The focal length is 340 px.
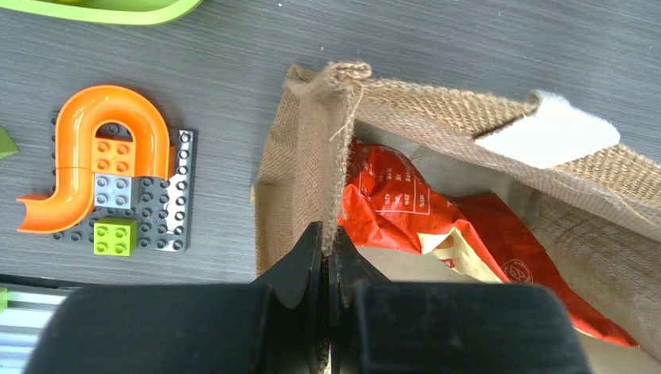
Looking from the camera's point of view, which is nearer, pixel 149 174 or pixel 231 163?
pixel 149 174

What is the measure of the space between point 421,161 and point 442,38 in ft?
0.427

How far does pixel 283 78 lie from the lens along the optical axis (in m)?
0.340

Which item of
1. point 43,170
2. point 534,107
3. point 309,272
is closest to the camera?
point 309,272

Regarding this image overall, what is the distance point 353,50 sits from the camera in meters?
0.345

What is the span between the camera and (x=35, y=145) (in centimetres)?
32.1

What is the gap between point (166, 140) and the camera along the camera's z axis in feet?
1.033

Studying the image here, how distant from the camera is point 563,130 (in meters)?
0.121

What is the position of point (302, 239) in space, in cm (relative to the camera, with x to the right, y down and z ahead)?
(-1.0, 1.8, 12.1)

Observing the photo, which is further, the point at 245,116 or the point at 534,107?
the point at 245,116

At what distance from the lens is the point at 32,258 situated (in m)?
0.345

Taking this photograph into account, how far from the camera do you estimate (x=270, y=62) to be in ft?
1.102

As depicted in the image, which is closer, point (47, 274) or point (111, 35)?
point (111, 35)

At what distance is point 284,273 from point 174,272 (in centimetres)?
33.1

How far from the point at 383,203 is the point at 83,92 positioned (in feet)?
0.903

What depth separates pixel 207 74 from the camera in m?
0.330

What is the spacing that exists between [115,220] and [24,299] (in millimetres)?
142

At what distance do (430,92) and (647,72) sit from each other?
452mm

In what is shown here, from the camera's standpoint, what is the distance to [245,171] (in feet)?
1.172

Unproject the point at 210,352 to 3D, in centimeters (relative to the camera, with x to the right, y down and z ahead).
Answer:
(-1.1, 1.5, 3.2)

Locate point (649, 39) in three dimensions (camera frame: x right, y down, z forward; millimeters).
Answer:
(367, -170, 390)

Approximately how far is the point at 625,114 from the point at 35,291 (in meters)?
0.694

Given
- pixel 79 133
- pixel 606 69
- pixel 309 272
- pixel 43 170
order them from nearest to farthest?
pixel 309 272, pixel 79 133, pixel 43 170, pixel 606 69
